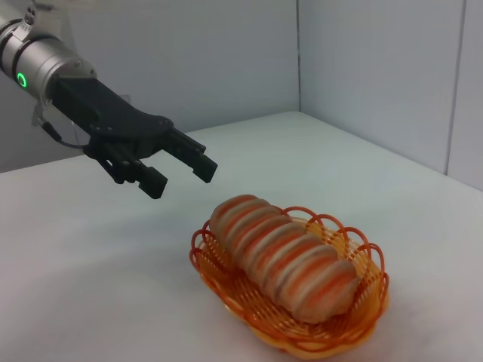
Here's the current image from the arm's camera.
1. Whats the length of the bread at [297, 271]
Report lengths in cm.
About 14.0 centimeters
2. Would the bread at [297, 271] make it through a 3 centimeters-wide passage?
No
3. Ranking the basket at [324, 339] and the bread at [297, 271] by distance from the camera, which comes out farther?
The bread
